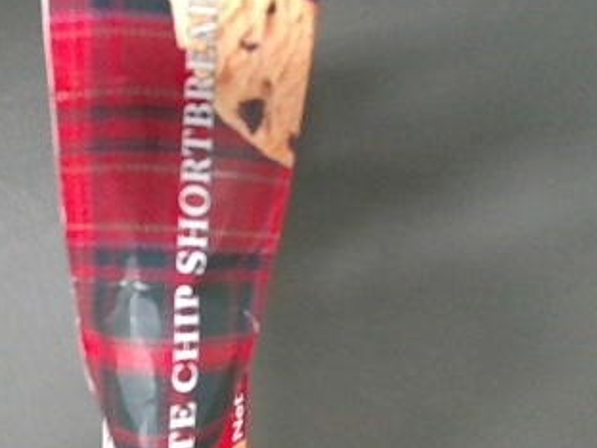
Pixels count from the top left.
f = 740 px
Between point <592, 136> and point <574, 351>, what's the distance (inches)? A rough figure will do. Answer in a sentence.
In the real scene, point <592, 136> and point <574, 351> are separated by 3 in, point to point.

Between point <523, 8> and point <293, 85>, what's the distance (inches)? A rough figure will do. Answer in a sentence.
In the real scene, point <523, 8> and point <293, 85> are separated by 7 in, point to point.

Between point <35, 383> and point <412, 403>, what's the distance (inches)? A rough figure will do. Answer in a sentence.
In the real scene, point <35, 383> and point <412, 403> are separated by 6 in, point to point.

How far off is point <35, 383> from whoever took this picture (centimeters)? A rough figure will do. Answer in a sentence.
The depth of point <35, 383> is 27 cm.

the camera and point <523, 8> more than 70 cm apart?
No

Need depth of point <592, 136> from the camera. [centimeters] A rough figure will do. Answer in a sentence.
The camera is separated from point <592, 136> by 28 cm.

